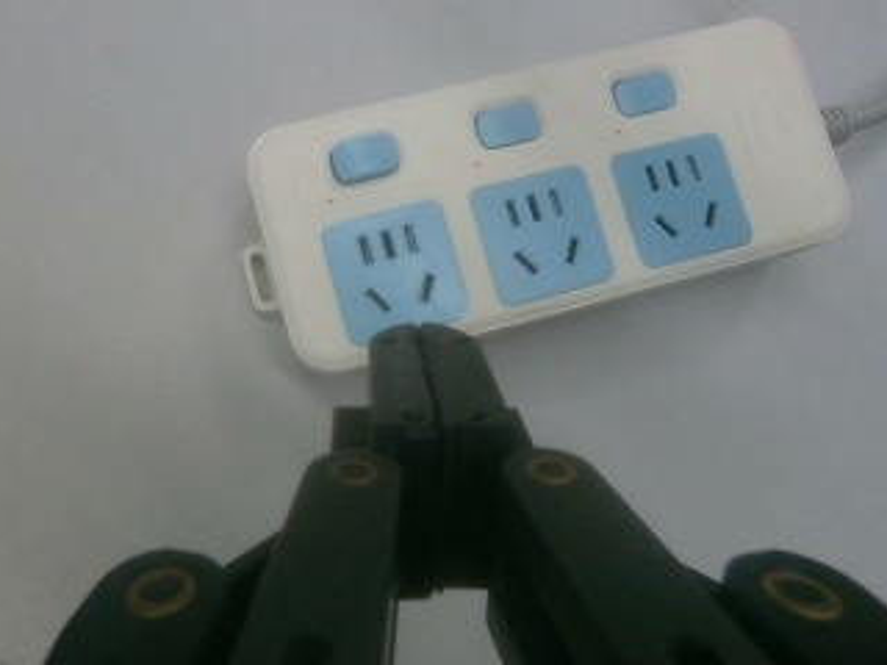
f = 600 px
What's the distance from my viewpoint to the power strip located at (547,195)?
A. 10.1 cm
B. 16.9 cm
B.
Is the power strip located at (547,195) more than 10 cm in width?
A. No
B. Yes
A.
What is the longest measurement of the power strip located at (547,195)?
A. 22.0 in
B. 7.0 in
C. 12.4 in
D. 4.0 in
B.
